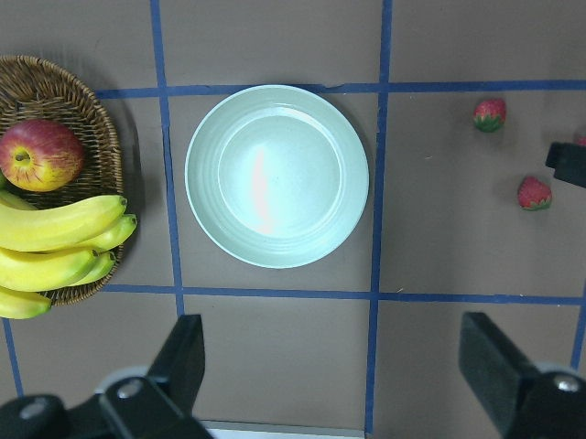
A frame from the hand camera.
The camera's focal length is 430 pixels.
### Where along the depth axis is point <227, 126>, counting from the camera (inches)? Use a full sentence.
From the viewpoint of this photo, point <227, 126> is 18.1 inches away.

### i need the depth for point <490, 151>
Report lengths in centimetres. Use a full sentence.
Relative to the camera, point <490, 151> sits at a depth of 45.5 centimetres.

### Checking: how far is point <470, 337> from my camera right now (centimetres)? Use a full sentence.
The z-distance from the camera to point <470, 337> is 13.6 centimetres.

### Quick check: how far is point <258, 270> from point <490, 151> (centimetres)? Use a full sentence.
The distance from point <258, 270> to point <490, 151> is 29.1 centimetres.

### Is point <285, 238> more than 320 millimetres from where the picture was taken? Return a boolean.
true

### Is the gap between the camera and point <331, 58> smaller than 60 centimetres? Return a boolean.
true

